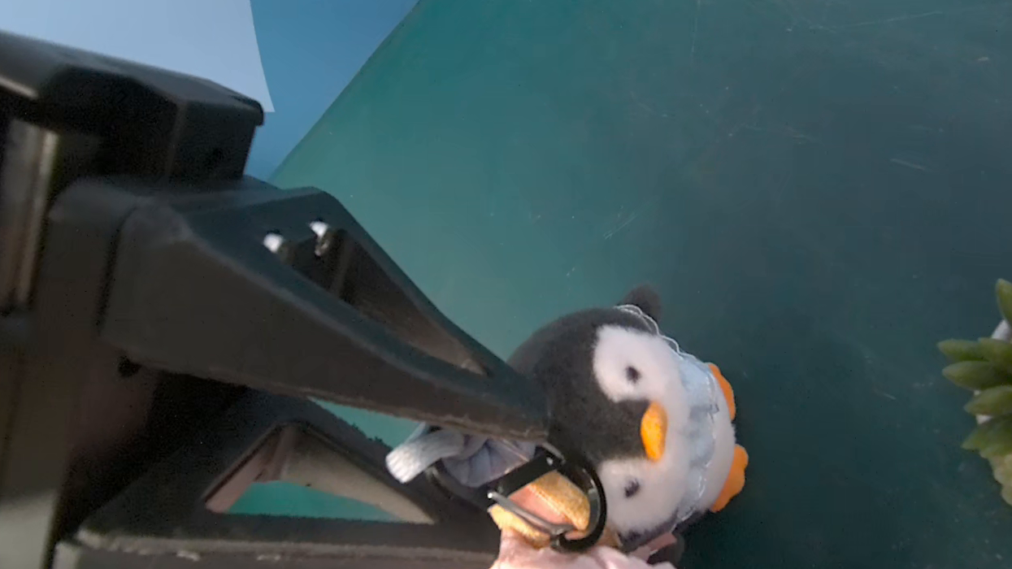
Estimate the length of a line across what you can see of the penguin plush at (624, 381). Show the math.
Actual span: about 6.8 cm
Opposite edges: (583, 310), (700, 515)
Span in pixels = sqrt((700 - 583)^2 + (515 - 310)^2) = 236 px
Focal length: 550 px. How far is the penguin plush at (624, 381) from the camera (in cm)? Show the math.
Distance = focal length * actual span / span in pixels = 550 * 6.8 / 236 = 15.8 cm
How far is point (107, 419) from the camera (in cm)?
8.7
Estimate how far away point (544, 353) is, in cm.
16.0
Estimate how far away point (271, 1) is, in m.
0.469
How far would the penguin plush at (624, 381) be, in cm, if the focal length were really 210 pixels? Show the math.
Distance = focal length * actual span / span in pixels = 210 * 6.8 / 236 = 6.1 cm
